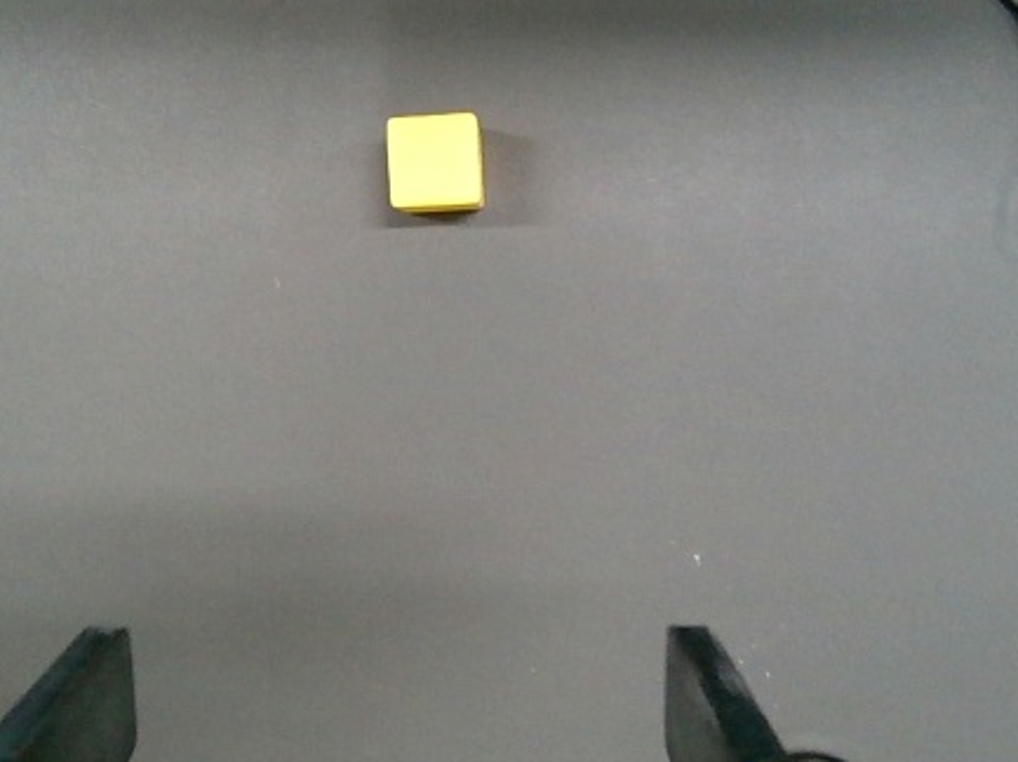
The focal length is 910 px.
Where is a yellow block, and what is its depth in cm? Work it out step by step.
Location: (431, 146)
Opposite edges: (432, 117), (438, 210)
Size in pixels = sqrt((438 - 432)^2 + (210 - 117)^2) = 93 px
Real size ≈ 5.2 cm
Depth = focal length * real size / size in pixels = 910 * 5.2 / 93 = 50.9 cm
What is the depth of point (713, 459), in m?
0.546
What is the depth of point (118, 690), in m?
0.148
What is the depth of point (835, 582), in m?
0.544
